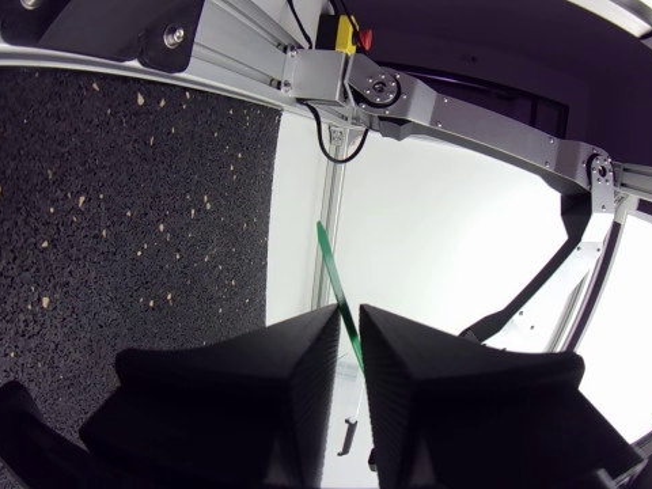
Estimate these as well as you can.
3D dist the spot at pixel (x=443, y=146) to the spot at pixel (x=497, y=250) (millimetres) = 307
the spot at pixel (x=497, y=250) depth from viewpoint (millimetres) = 714
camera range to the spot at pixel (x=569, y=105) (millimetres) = 2003
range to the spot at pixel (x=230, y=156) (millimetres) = 274
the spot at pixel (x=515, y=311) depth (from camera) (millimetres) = 317
